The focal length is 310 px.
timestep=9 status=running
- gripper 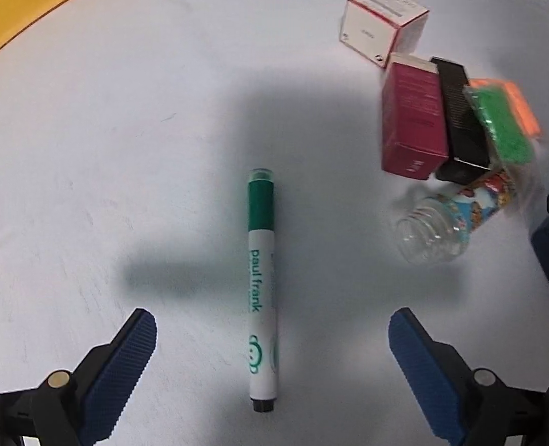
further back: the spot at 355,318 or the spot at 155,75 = spot at 155,75
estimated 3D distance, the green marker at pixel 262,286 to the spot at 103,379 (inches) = 3.3
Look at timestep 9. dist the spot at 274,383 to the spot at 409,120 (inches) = 5.5
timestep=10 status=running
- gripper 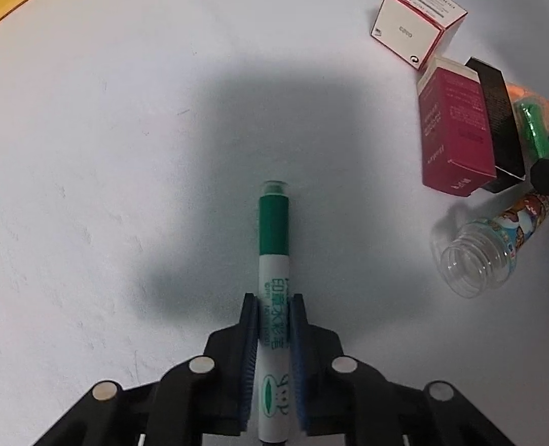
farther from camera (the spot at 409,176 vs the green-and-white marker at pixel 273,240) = spot at 409,176
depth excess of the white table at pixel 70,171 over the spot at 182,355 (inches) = 0.8
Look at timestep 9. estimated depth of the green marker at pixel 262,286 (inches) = 5.4
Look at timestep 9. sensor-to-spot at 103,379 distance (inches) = 2.6
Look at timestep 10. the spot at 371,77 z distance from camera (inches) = 6.2
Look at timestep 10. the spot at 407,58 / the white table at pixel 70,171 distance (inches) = 8.0
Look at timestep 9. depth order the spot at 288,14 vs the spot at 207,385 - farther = spot at 288,14
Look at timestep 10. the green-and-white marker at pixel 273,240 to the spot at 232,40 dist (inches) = 4.9
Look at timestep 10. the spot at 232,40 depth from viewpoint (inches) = 6.4
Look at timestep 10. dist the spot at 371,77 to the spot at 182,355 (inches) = 6.7
